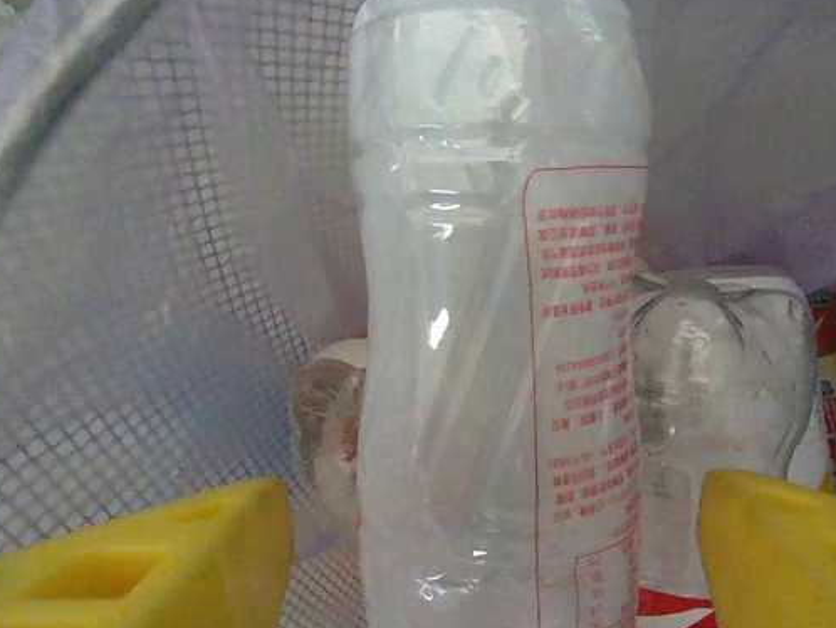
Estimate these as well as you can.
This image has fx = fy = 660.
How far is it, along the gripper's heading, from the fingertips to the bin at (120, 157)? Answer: 4.0 cm from the fingertips.
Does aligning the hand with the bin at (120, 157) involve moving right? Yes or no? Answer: no
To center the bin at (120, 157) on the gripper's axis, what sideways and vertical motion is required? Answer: You'd move 6.4 cm to the left and 4.0 cm up.
